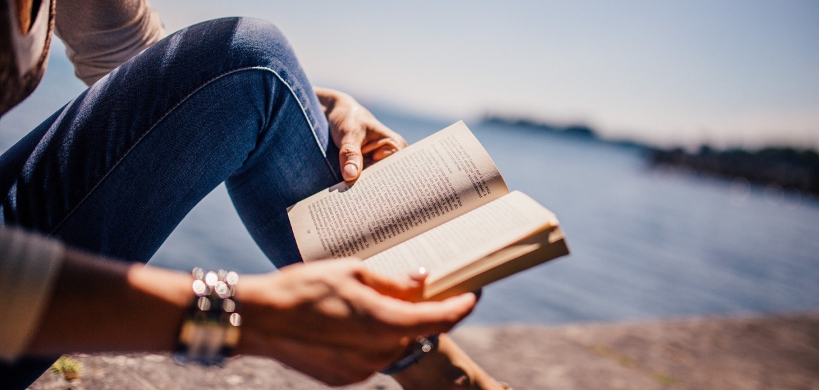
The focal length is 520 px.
Distance, the open book at [430, 217] to the beaded bracelet at [210, 319]? Give it in centimetres. Just the number.
Answer: 21.0
The spot at [32, 212] and the spot at [121, 216]: distance? Give it in centimetres. Just the number.
Answer: 5.9
Distance, the spot at [58, 326] to the spot at [179, 117]? Give it in centimetres. Just the number.
Answer: 21.6
From the camera, how far is the open book? Give it in centimetres. Just the number.
Answer: 44.8
